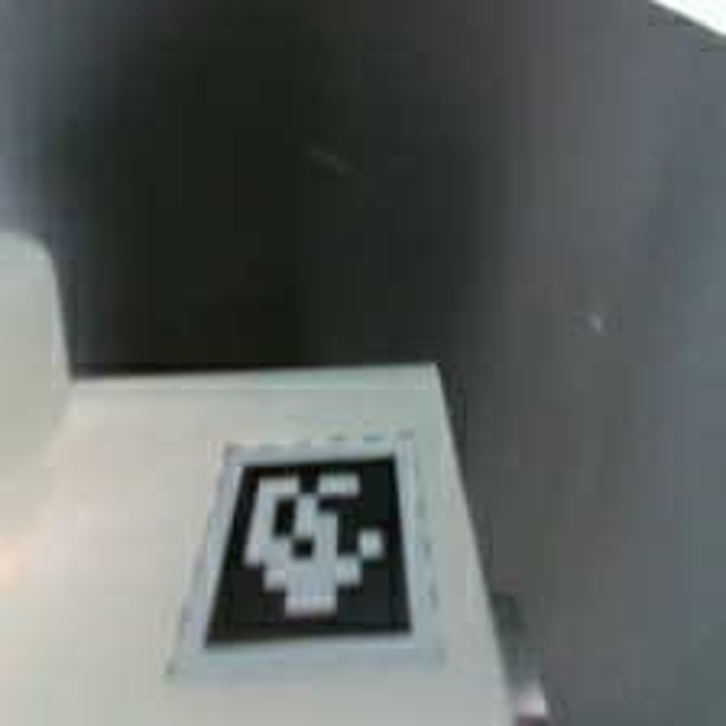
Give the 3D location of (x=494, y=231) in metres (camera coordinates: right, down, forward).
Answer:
(0.029, -0.016, 0.119)

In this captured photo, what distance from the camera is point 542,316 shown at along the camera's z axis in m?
0.124

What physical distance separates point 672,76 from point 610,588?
0.076m

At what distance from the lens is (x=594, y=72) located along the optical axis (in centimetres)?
11.3

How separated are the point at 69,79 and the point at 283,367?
56 millimetres

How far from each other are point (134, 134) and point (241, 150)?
22mm

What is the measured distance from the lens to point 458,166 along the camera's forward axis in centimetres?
11.5

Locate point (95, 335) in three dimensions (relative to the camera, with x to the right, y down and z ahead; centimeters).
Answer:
(-6.2, -0.3, 11.7)

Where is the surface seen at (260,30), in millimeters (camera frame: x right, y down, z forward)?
(-22, -38, 107)

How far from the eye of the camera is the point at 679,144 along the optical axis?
118 mm

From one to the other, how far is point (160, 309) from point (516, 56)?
0.280ft

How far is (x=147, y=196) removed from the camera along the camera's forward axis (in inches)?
4.39

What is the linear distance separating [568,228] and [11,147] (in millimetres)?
123

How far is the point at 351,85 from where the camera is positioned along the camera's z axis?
110 millimetres

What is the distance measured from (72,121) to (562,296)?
111mm

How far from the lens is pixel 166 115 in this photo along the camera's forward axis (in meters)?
0.109

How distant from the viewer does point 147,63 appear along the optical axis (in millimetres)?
106

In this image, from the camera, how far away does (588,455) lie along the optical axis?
13.3cm
